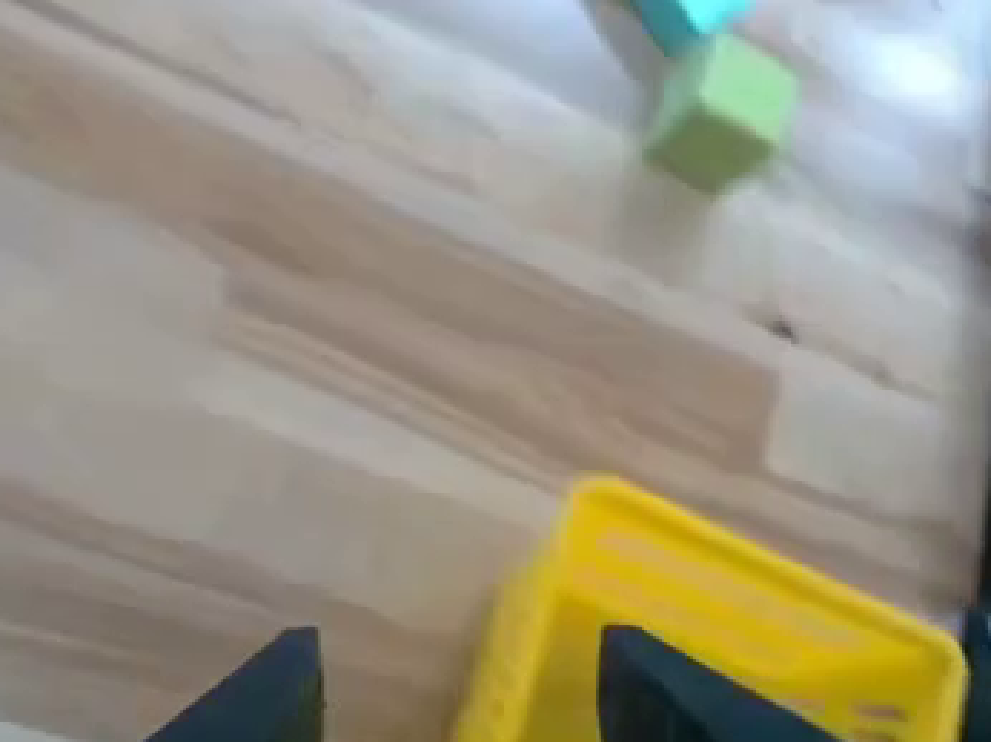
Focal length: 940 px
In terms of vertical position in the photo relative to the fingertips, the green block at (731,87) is further up.
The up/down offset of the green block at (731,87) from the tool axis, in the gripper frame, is 0.076 m up.
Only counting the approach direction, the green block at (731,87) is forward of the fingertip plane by 0.208 m.
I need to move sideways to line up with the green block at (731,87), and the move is 0.092 m right.
